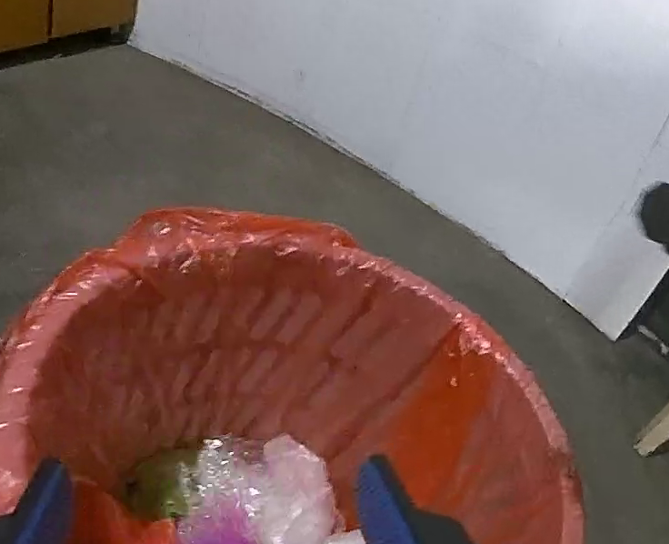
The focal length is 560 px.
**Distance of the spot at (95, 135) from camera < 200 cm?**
yes

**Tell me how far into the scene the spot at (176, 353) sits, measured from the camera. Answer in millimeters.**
323 mm

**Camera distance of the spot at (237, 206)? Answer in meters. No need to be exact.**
1.23 m

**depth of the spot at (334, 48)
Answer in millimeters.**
1482 mm

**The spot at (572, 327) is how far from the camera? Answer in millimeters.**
1286 mm

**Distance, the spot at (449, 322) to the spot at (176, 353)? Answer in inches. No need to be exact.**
6 in

